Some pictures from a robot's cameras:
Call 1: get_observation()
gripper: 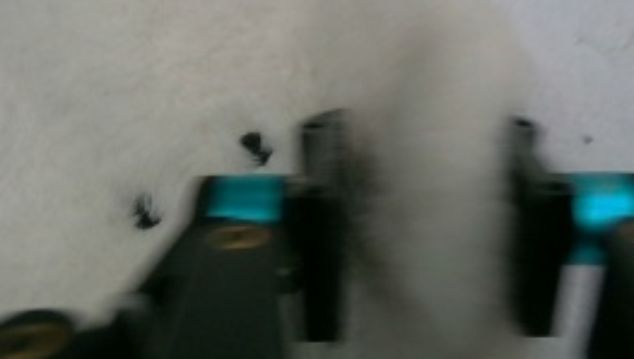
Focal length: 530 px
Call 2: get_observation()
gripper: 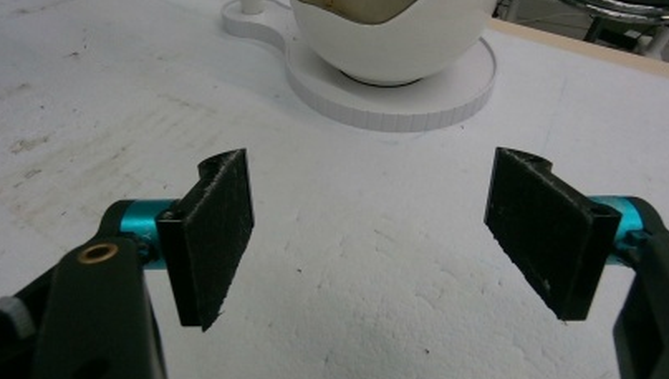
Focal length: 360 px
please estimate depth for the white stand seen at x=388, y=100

approximately 0.245 m

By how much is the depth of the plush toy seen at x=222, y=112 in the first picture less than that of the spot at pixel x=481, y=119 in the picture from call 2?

0.126 m

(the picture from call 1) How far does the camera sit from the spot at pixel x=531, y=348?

approximately 0.089 m

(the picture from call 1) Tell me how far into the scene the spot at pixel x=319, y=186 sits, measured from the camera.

approximately 0.087 m

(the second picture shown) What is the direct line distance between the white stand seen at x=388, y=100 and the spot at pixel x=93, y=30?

approximately 0.291 m

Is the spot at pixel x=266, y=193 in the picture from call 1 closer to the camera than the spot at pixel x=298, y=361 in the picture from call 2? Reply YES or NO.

YES

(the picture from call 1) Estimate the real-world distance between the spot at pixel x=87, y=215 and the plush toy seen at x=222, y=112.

approximately 0.043 m

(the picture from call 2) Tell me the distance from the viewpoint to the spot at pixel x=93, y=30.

approximately 0.338 m

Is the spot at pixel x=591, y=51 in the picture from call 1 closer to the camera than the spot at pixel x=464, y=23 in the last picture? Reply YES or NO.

YES

